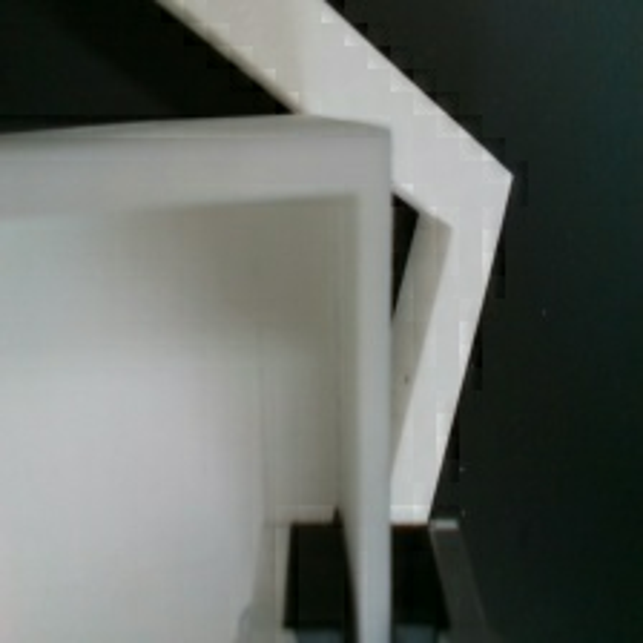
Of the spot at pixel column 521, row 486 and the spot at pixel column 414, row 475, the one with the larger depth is the spot at pixel column 521, row 486.
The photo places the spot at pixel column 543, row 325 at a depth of 22.6 cm.
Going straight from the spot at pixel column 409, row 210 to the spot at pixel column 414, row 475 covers 6.4 cm.
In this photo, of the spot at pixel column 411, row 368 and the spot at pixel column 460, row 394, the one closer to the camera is the spot at pixel column 411, row 368.
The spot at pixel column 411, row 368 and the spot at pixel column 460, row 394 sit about 4.4 cm from each other.
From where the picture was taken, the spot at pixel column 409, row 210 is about 20.0 cm away.
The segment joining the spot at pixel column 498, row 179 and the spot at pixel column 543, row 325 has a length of 7.0 cm.
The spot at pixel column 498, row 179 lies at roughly 17.9 cm from the camera.
